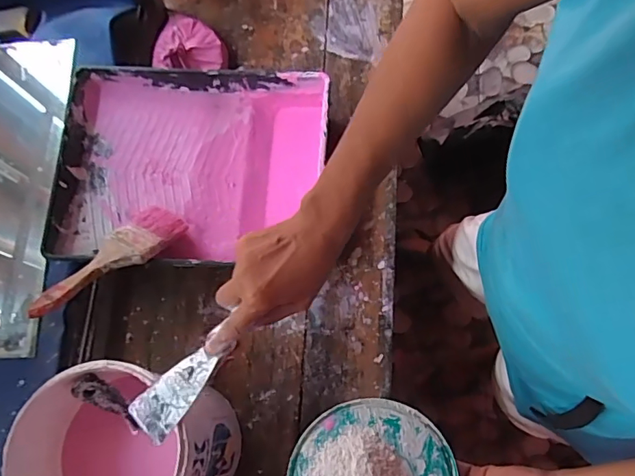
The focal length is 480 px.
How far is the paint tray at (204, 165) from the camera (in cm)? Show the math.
Edge pixels: (58, 165), (325, 165)
Physical size ≈ 36.9 cm
Size in the image = 325 − 58 = 267 px
Depth = focal length × physical size / size in the image = 480 × 36.9 / 267 = 66.3 cm
